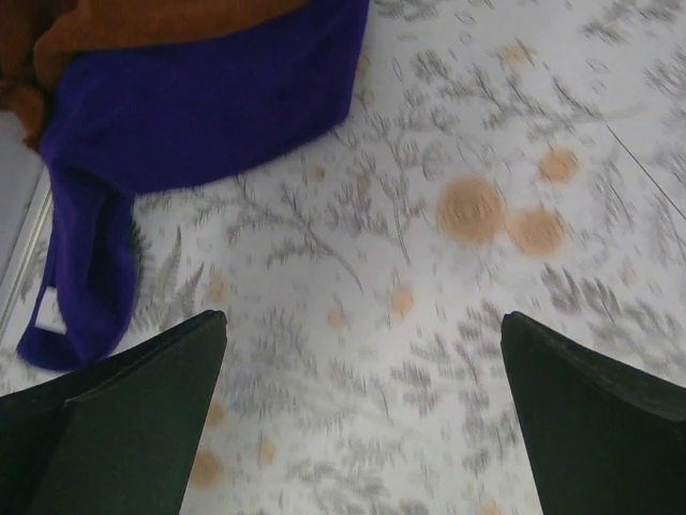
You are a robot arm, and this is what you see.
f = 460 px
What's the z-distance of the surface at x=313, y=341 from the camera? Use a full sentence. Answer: From the lens, the surface at x=313, y=341 is about 11.3 inches away.
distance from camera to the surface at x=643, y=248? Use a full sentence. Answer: From where the picture was taken, the surface at x=643, y=248 is about 9.9 inches away.
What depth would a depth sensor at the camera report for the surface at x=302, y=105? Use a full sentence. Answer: The surface at x=302, y=105 appears at a camera distance of 10.5 inches.
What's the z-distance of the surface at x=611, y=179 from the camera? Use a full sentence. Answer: The camera is separated from the surface at x=611, y=179 by 10.0 inches.
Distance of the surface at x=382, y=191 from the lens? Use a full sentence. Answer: Relative to the camera, the surface at x=382, y=191 sits at a depth of 10.9 inches.
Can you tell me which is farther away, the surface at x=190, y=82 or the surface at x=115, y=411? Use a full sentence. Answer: Of the two, the surface at x=190, y=82 and the surface at x=115, y=411, the farther is the surface at x=190, y=82.
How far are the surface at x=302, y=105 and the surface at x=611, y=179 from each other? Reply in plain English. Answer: Straight-line distance, the surface at x=302, y=105 to the surface at x=611, y=179: 7.2 inches.
